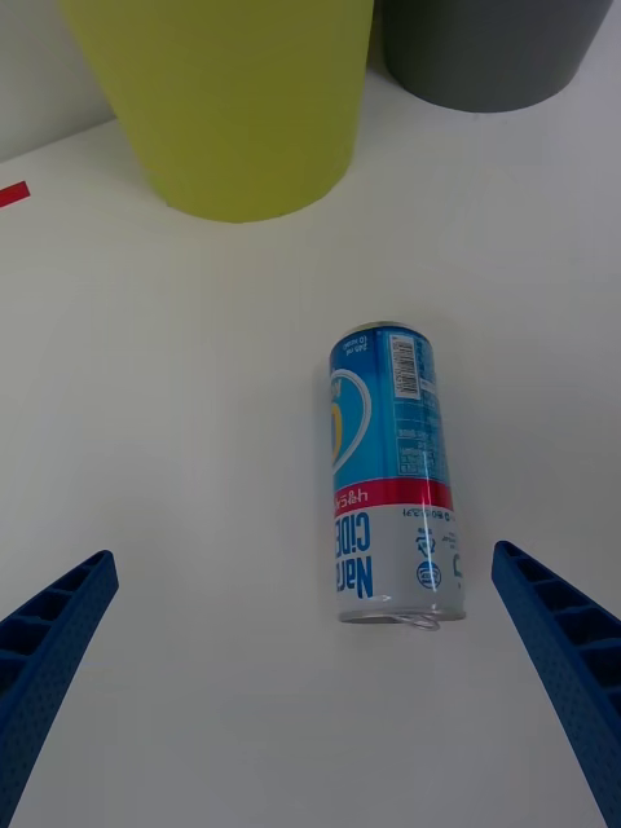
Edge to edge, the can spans 2.0 inches.
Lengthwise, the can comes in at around 5.2 inches.
